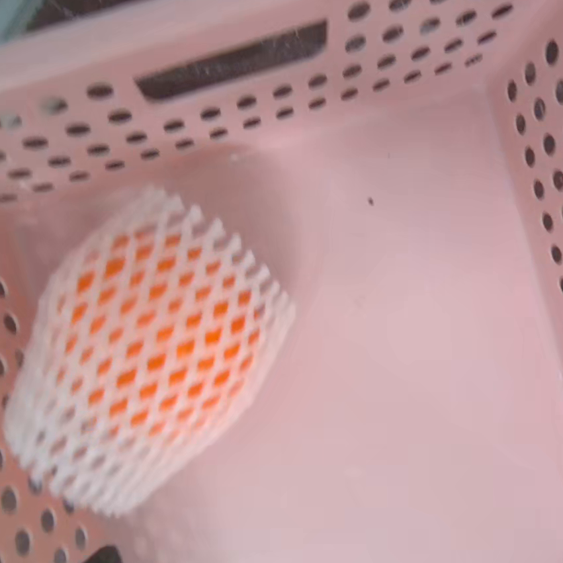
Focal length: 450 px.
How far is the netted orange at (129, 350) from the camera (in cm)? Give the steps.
Real span ≈ 7.8 cm
Edge pixels: (53, 274), (217, 438)
Apparent span = √((217 - 53)² + (438 - 274)²) = 232 px
Depth = focal length × real span / apparent span = 450 × 7.8 / 232 = 15.1 cm
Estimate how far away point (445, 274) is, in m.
0.221
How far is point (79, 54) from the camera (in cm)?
12.9
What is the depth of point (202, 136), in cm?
18.2
